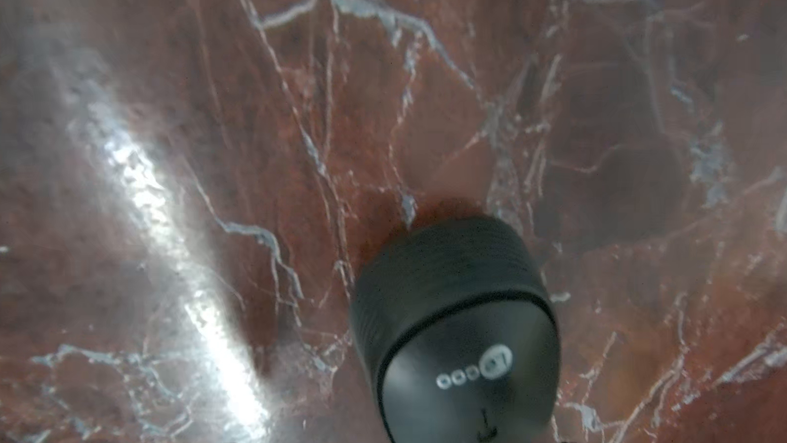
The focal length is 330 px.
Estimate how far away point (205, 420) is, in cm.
11.2
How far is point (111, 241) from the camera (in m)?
0.09
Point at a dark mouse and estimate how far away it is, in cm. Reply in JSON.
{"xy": [454, 328], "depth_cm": 8.1}
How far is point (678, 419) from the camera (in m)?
0.17
